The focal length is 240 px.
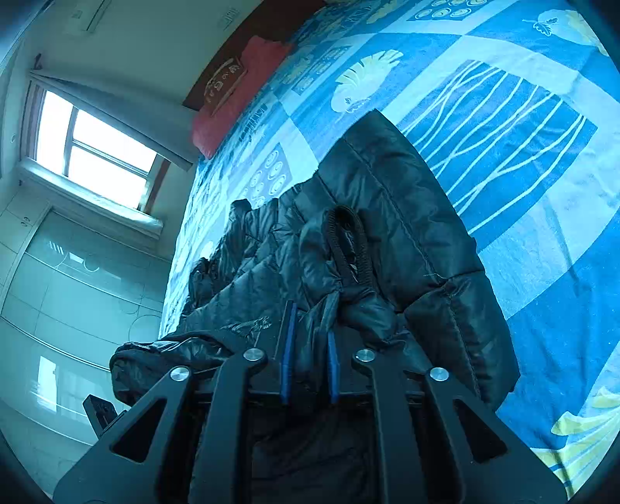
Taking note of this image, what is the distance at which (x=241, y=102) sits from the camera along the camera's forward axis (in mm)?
1038

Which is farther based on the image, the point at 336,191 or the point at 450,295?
the point at 336,191

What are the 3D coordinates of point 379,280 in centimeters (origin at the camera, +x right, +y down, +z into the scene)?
(4.0, 1.8, 13.4)

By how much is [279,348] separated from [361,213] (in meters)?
0.10

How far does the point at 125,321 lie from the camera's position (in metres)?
1.64

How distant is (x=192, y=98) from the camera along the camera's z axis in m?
1.29

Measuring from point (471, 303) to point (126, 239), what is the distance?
277.4 centimetres

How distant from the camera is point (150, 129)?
1277mm

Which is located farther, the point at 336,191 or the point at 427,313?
the point at 336,191

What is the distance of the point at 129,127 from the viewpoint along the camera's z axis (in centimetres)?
119.7

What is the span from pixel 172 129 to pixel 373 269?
1828 millimetres

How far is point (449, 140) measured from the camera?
14.2 centimetres

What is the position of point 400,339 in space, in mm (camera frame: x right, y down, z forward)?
(45, 45, 107)

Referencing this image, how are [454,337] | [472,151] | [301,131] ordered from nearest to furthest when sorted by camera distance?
1. [454,337]
2. [472,151]
3. [301,131]

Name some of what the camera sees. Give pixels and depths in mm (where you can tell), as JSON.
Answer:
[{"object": "bright window", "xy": [97, 147]}, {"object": "ribbed black cuff", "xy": [349, 240], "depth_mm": 150}]

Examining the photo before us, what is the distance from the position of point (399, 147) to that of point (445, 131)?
2.10 inches

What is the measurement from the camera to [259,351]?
3.04 inches

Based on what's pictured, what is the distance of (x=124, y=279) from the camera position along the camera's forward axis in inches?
73.07
